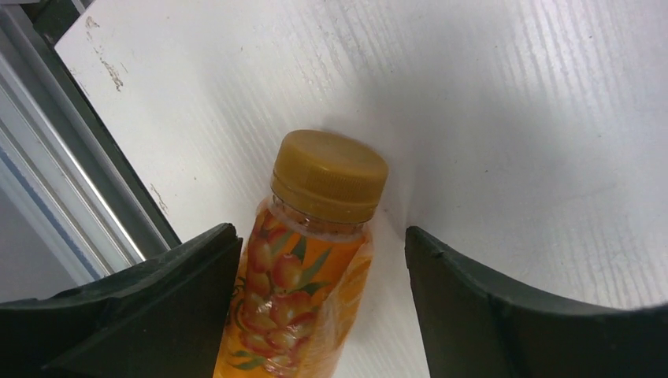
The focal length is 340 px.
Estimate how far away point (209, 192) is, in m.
0.184
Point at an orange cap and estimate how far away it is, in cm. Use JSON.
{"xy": [330, 171], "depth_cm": 11.2}
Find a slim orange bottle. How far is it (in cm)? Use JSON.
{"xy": [305, 264], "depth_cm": 11.3}
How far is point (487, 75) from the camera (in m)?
0.118
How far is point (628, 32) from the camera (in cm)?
10.1
